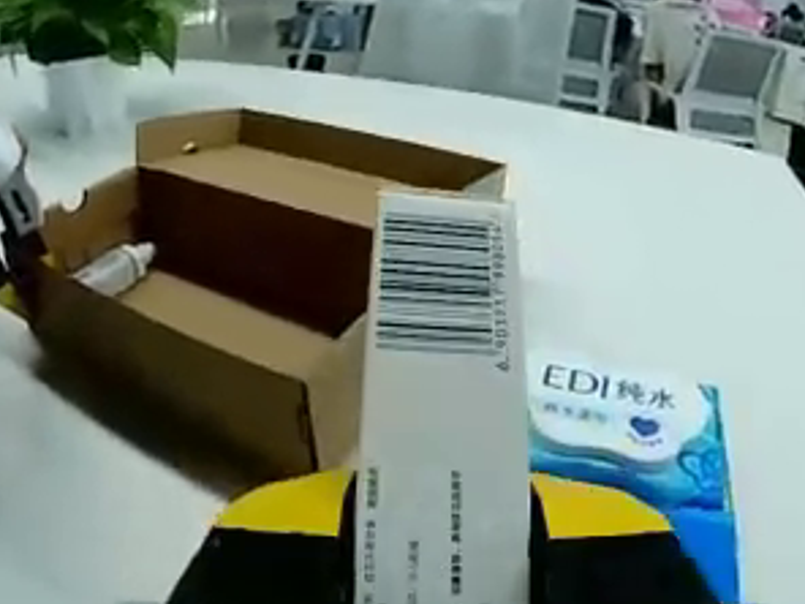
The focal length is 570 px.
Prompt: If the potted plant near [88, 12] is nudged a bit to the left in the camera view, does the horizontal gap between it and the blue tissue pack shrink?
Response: no

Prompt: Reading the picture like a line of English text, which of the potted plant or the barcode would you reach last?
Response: the barcode

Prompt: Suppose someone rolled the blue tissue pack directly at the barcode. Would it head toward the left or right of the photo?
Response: left

